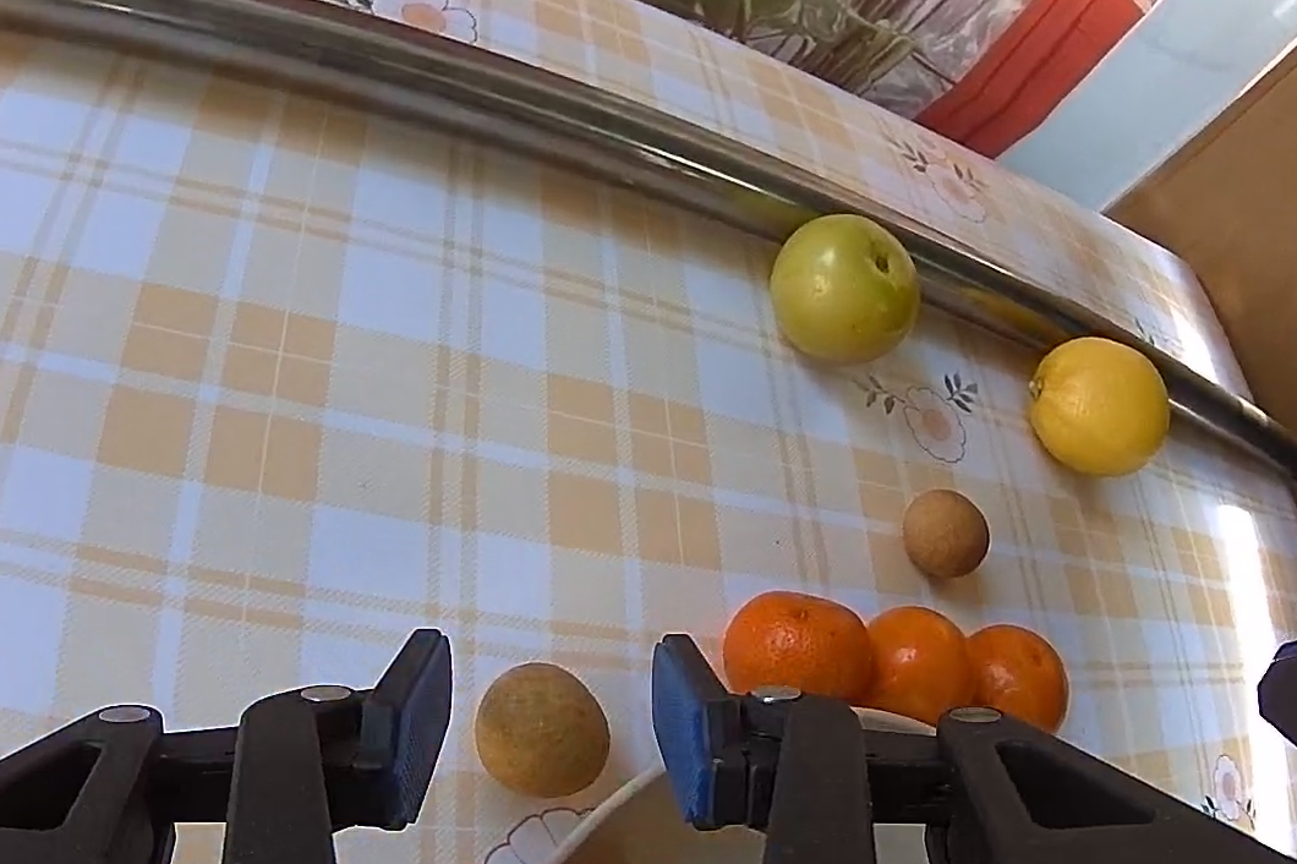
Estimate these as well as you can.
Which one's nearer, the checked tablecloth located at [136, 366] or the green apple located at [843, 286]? the checked tablecloth
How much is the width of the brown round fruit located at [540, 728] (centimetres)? ~2.6 cm
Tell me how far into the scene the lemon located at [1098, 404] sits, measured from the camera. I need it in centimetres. ~29.7 cm
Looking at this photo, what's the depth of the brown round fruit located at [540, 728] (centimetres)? ~17.3 cm
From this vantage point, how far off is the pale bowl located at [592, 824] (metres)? ~0.156 m
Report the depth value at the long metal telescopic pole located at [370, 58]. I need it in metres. ~0.241 m
